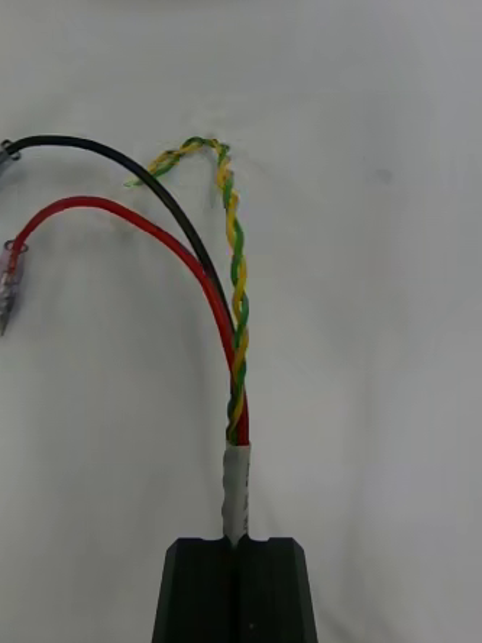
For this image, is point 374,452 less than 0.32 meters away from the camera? Yep.
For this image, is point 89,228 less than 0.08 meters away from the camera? Nope.
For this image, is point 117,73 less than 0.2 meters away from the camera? Yep.
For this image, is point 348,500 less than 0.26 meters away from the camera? Yep.
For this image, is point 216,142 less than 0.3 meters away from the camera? Yep.
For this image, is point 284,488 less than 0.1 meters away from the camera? Nope.
